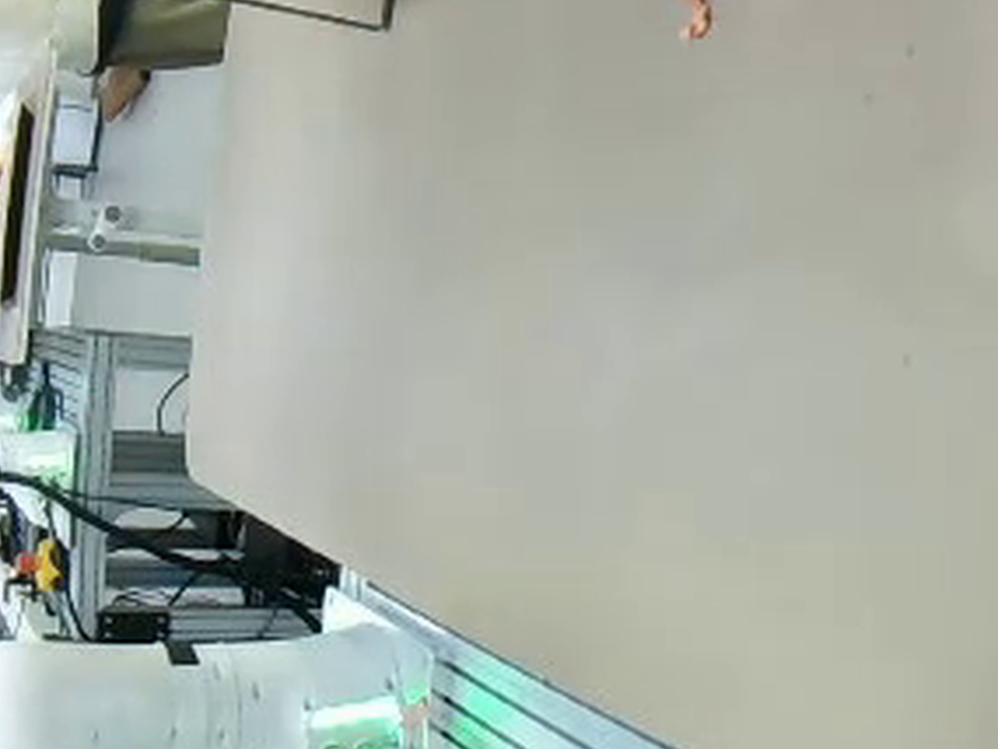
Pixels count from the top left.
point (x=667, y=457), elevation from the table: 0.0 centimeters
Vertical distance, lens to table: 33.9 centimeters
